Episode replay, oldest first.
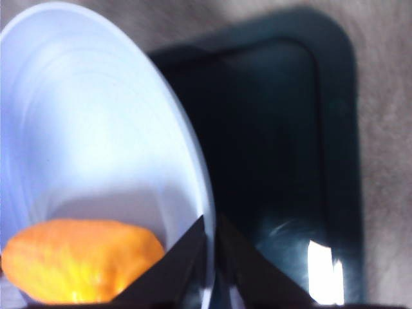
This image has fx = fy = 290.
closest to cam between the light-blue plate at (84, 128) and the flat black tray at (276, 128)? The flat black tray
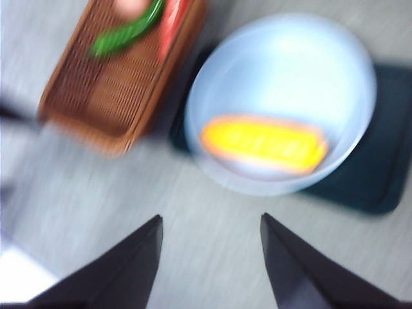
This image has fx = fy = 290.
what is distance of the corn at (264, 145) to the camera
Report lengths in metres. 0.291m
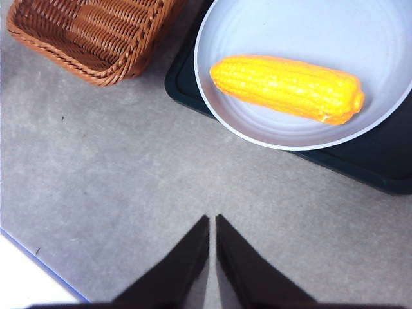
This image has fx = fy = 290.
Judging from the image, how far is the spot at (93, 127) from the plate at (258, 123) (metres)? 0.195m
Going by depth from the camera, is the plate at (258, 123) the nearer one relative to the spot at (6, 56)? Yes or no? Yes
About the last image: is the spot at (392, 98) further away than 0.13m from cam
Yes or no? Yes
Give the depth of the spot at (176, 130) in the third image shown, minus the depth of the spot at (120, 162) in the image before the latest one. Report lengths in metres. -0.104m
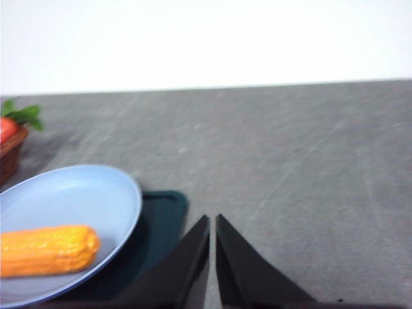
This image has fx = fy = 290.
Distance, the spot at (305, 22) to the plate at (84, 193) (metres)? 0.551m
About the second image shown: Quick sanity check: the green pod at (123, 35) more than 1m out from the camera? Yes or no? No
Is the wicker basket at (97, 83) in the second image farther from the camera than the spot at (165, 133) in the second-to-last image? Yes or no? Yes
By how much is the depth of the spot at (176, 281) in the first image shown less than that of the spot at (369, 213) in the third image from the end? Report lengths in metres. 0.201m
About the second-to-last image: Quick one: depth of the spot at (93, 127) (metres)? 0.344m
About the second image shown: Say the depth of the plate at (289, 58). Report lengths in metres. 0.342m
